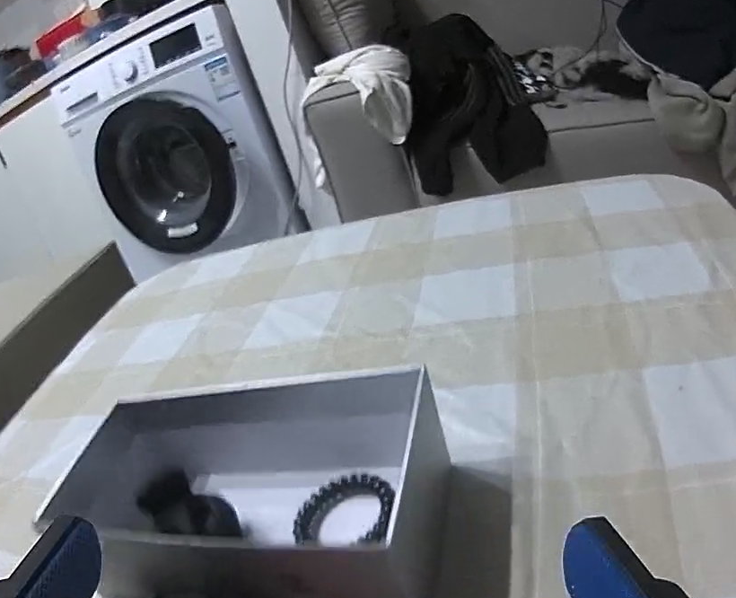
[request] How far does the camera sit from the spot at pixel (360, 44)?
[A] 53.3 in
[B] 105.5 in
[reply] [A]
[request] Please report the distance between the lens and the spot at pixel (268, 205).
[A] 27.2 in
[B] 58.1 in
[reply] [B]
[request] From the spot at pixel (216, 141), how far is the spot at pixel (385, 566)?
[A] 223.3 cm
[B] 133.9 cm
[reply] [B]
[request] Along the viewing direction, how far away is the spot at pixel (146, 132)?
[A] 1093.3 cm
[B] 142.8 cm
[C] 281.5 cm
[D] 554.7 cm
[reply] [B]
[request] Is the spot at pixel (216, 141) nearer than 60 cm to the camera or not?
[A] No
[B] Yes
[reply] [A]
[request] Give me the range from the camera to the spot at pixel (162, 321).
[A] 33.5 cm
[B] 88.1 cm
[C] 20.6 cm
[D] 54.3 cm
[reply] [D]
